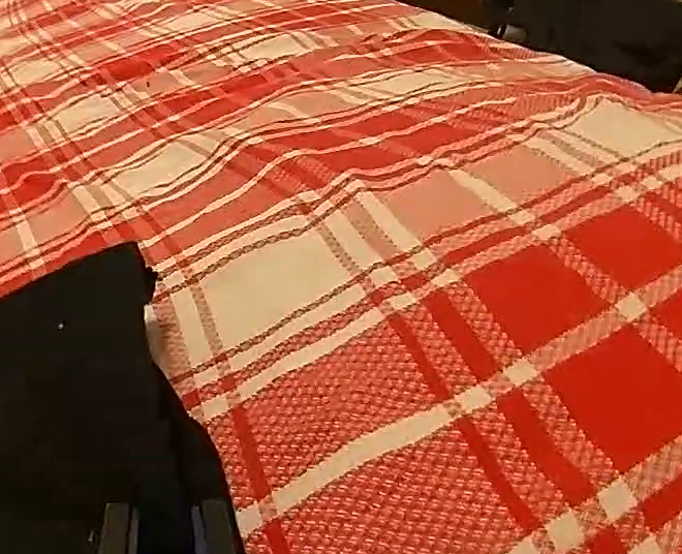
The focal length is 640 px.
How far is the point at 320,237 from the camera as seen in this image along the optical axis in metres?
0.22

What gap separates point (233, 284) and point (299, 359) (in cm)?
5.2

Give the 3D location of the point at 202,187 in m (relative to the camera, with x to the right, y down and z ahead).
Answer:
(-0.066, -0.044, 0.304)

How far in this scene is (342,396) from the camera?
0.510 feet

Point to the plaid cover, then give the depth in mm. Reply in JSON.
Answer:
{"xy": [510, 367], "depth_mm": 151}

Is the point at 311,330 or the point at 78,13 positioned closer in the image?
the point at 311,330

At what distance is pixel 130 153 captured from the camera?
0.38 meters

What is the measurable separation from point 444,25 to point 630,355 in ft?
1.53

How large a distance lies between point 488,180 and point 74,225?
0.21 metres

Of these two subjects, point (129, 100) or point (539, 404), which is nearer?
point (539, 404)

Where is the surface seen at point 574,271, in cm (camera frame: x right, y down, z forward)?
(6.8, -0.3, 17.5)

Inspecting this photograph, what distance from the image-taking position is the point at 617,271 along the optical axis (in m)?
0.17

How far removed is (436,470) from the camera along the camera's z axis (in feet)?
0.43

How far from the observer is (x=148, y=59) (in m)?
0.54

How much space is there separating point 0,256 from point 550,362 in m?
0.28

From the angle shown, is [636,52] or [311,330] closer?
[311,330]

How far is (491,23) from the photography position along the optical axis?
6.916 feet

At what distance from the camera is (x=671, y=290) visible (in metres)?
0.16
